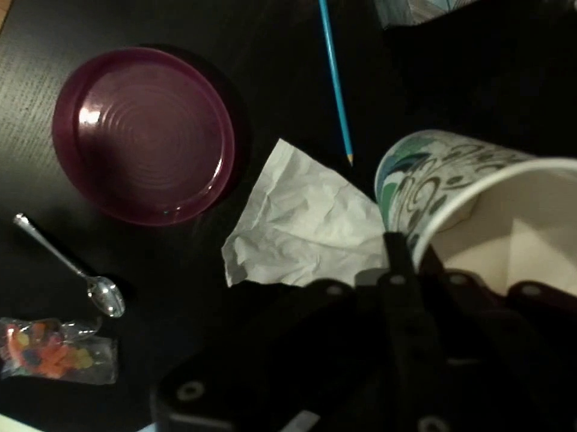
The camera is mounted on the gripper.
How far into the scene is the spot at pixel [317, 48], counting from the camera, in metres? 0.452 metres
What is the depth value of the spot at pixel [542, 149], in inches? 18.8 inches
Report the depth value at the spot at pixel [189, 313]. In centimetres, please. 56.5 centimetres
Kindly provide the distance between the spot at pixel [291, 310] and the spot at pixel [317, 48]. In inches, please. 15.5 inches
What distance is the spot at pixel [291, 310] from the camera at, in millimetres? 112 millimetres
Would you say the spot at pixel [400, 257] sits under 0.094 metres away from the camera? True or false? false
